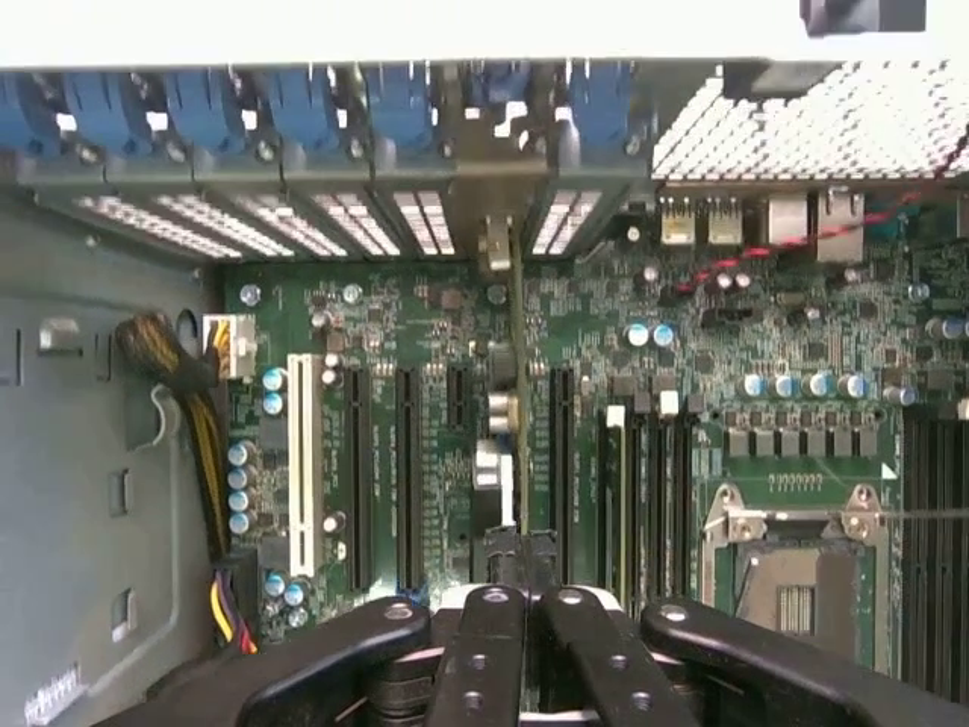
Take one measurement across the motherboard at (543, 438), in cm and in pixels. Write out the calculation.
Real size ≈ 29.3 cm
Edge pixels: (230, 435), (957, 444)
Size in the image = √((957 − 230)² + (444 − 435)²) = 727 px
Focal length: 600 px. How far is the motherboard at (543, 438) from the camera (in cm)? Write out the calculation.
Depth = focal length × real size / size in the image = 600 × 29.3 / 727 = 24.2 cm
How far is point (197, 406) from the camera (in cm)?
21.7
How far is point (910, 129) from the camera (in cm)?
16.1
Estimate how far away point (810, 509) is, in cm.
23.9
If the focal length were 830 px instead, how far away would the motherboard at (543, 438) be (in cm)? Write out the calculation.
Depth = focal length × real size / size in the image = 830 × 29.3 / 727 = 33.5 cm
